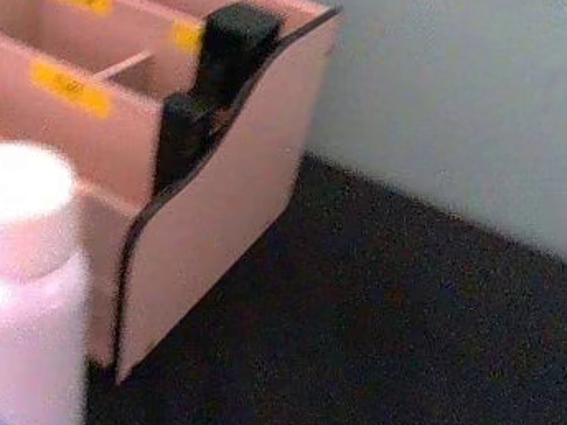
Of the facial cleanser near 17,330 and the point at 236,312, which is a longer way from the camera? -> The point at 236,312.
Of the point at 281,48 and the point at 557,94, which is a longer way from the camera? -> The point at 557,94.
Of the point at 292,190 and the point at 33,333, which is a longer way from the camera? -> The point at 292,190.
